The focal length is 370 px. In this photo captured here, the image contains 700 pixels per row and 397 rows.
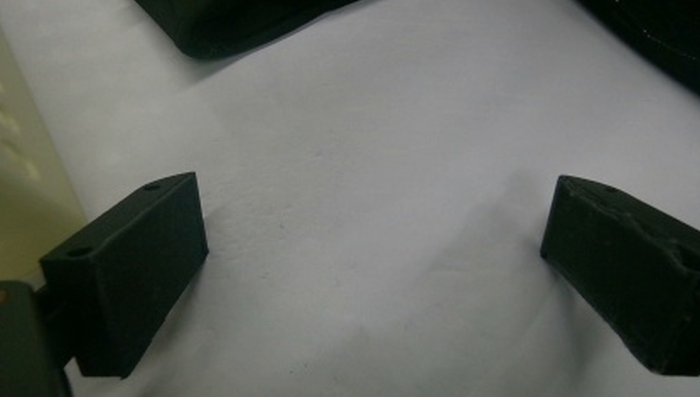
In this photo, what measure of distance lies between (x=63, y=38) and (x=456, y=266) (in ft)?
0.488

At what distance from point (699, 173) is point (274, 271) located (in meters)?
0.130

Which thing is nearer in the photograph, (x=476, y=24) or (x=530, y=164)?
(x=530, y=164)

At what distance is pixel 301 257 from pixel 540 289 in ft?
0.206

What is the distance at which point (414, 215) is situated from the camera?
0.102 meters

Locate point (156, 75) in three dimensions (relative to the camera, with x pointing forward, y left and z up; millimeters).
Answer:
(120, 64, 40)

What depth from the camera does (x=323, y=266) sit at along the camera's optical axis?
9.5 cm

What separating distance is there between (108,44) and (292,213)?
0.297 ft

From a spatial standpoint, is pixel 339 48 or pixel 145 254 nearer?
pixel 145 254

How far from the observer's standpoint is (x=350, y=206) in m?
0.103

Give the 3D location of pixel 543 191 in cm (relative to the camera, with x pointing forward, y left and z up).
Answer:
(10.6, -5.7, 0.2)

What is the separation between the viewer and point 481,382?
85 mm

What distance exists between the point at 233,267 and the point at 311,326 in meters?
0.025

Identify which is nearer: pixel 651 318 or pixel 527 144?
pixel 651 318

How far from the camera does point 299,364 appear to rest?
0.281 feet

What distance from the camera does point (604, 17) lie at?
137 mm

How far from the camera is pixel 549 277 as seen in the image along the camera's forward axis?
9.6cm

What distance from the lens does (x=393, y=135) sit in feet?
0.369

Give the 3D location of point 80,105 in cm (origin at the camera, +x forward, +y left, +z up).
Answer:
(11.4, 8.5, 2.9)

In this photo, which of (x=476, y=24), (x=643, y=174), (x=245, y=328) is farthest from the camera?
(x=476, y=24)

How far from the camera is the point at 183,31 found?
111mm

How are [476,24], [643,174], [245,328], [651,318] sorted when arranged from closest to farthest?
[651,318] < [245,328] < [643,174] < [476,24]
